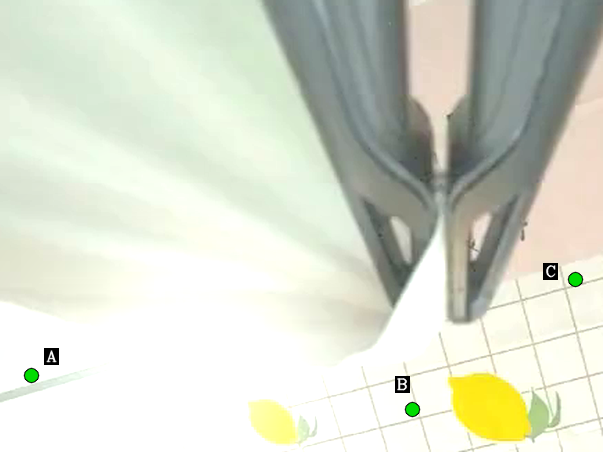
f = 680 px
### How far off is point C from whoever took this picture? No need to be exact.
73 cm

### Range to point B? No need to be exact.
83 cm

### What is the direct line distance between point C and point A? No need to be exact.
81 cm

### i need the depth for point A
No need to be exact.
109 cm

